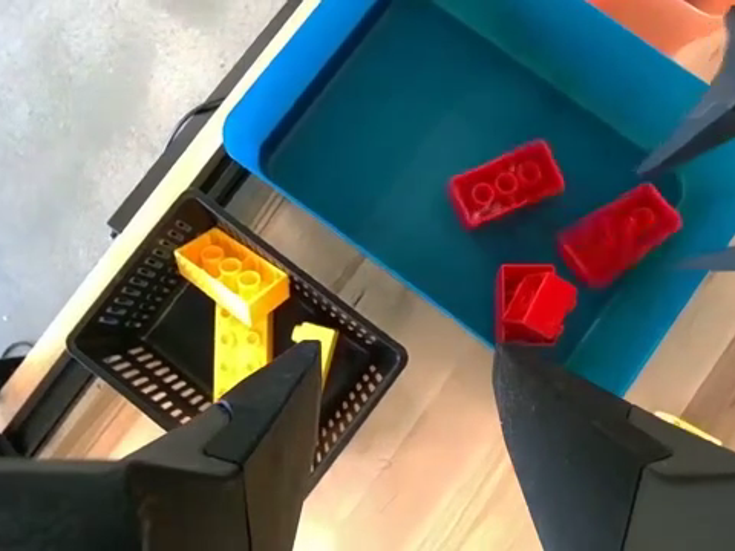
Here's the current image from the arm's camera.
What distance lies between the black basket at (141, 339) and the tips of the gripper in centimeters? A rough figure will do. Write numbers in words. twenty-six centimetres
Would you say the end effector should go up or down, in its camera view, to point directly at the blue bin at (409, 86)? up
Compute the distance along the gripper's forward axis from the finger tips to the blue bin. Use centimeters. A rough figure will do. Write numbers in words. twenty-six centimetres
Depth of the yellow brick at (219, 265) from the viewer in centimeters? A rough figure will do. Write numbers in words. twenty-nine centimetres
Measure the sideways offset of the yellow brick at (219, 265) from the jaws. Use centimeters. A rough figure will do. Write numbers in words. left: ten centimetres
